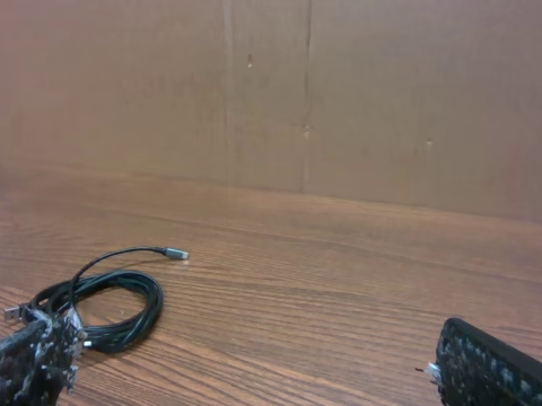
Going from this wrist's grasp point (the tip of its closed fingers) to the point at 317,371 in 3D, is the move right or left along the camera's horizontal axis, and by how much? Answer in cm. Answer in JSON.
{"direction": "right", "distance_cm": 4.3}

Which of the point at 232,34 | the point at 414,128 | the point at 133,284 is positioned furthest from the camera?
the point at 232,34

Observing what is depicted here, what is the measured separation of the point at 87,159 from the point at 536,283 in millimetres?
834

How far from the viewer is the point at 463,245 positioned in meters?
0.50

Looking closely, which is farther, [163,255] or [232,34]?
[232,34]

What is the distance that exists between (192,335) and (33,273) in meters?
0.24

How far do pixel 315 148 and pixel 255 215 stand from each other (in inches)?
6.22

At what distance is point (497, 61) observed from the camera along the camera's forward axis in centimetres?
49.6

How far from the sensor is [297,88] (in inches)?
23.55

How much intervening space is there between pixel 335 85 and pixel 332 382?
0.43 metres

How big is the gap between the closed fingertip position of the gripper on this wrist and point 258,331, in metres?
0.28

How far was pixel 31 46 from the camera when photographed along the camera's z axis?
743mm

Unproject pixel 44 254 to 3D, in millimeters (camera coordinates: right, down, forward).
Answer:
(-307, 70, 485)

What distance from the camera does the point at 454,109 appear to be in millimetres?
535

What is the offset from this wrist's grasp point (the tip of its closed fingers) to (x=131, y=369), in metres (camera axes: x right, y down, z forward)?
(-0.118, 0.110, 0.219)

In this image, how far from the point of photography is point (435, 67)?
0.52 m

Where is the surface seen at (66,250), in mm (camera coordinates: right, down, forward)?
(-280, 66, 491)

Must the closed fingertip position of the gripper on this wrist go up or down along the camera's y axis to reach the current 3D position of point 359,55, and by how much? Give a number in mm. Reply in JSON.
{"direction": "up", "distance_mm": 255}

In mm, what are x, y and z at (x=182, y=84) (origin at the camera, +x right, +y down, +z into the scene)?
(-162, -218, 663)

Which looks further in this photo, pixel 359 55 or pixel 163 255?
pixel 359 55

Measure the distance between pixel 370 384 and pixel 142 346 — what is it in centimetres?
20.5

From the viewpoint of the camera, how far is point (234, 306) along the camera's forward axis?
1.273 feet

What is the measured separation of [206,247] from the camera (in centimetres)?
49.7

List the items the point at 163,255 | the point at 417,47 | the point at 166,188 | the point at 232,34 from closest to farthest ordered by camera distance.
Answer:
the point at 163,255
the point at 417,47
the point at 232,34
the point at 166,188

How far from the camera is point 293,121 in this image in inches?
24.45

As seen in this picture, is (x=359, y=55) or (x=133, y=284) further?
(x=359, y=55)

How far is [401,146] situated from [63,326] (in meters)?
0.57
